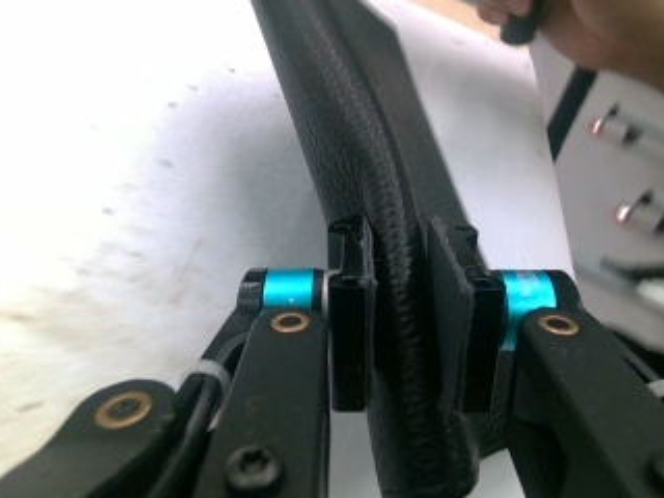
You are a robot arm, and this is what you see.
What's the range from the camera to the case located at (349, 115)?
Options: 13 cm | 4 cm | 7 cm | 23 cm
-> 13 cm
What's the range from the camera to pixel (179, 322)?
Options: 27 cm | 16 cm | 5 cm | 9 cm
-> 16 cm
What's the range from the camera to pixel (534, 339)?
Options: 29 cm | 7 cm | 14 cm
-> 7 cm
